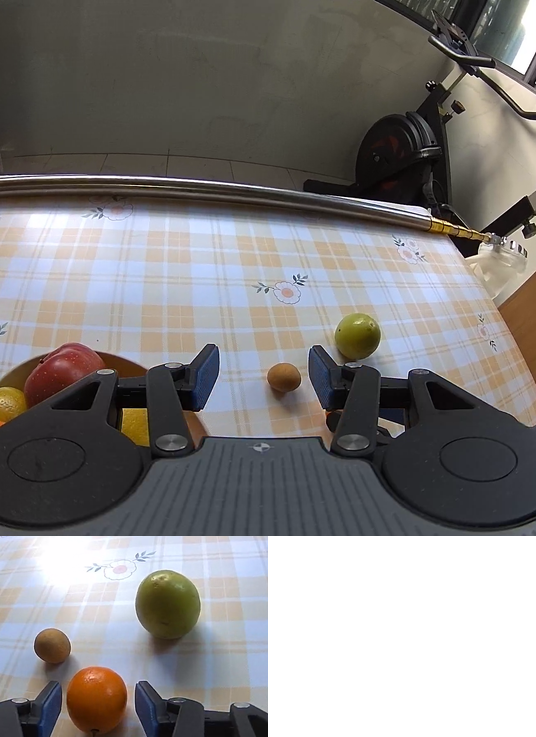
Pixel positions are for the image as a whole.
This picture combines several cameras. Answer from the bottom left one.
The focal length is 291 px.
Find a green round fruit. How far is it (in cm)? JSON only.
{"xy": [167, 604], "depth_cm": 17.9}
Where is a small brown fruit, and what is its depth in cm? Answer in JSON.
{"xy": [52, 645], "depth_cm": 20.5}
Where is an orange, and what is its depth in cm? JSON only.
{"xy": [96, 699], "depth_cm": 13.5}
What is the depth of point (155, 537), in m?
0.30
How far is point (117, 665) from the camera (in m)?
0.20
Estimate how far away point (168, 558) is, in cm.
26.8
